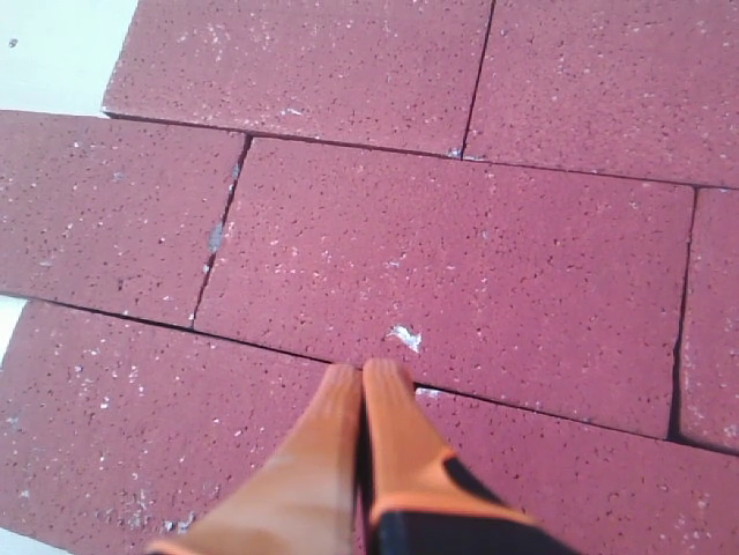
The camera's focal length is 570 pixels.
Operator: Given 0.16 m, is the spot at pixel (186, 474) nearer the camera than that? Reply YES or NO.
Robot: NO
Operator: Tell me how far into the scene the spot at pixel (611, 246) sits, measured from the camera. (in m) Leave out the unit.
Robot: 0.272
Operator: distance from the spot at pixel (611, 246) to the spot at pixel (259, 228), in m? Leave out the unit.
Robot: 0.184
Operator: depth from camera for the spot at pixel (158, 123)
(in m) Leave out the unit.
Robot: 0.358
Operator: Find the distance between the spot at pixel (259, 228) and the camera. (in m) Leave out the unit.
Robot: 0.320
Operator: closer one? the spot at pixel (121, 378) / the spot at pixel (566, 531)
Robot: spot at pixel (566, 531)
